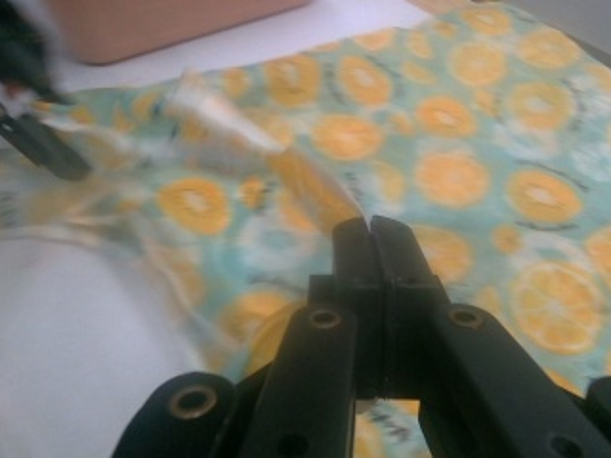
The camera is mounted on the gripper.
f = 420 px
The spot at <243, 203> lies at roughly 26.4 cm from the camera.
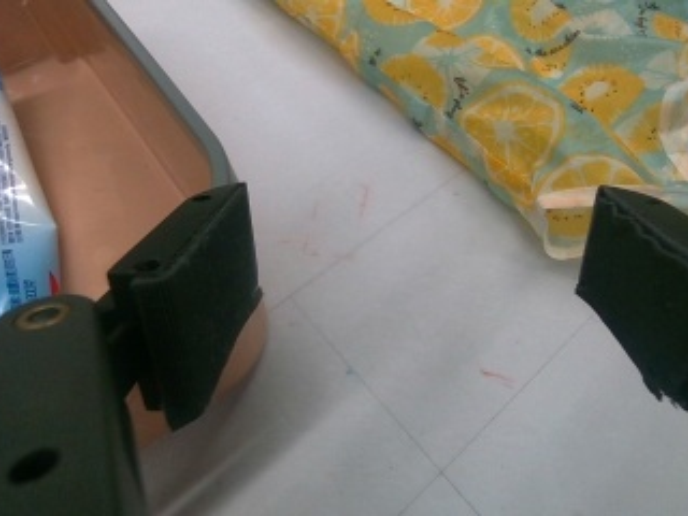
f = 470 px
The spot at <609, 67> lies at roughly 26.1 cm from the camera.
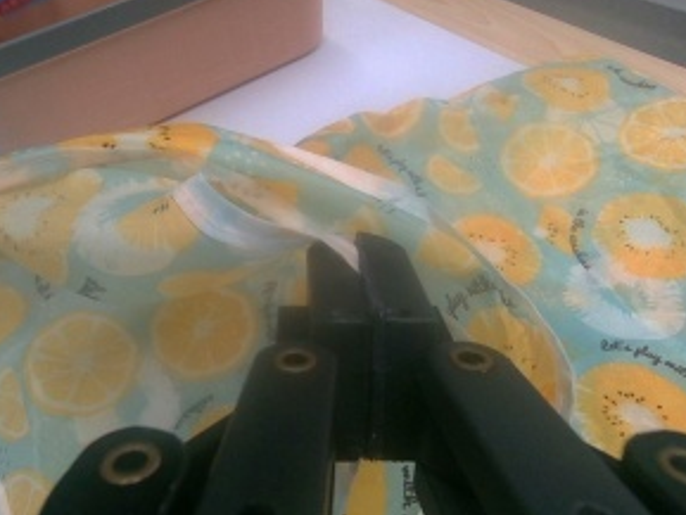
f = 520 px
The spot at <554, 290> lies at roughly 24.2 cm from the camera.
